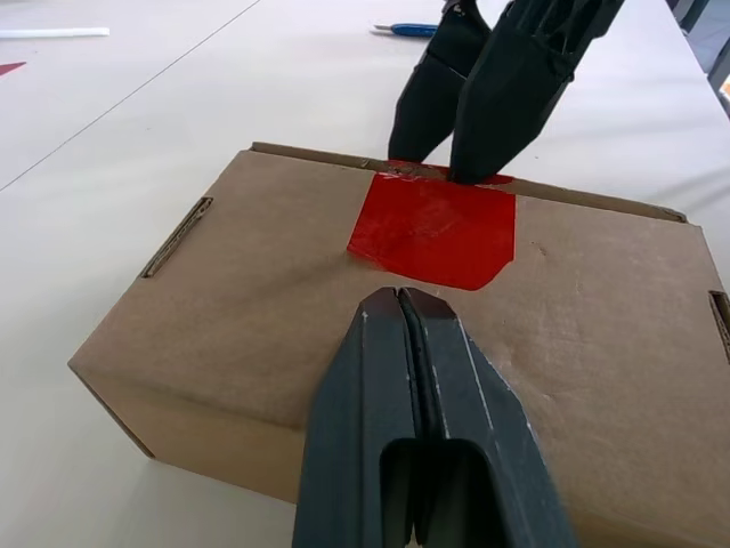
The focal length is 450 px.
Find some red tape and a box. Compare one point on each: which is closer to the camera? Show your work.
Red tape: pixel (431, 231), depth ~ 12.4 cm
Box: pixel (601, 324), depth ~ 10.3 cm
Comparison: 10.3 < 12.4
Closer to the camera: box
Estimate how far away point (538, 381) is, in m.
0.09
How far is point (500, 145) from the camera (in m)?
0.14
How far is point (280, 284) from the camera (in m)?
0.11
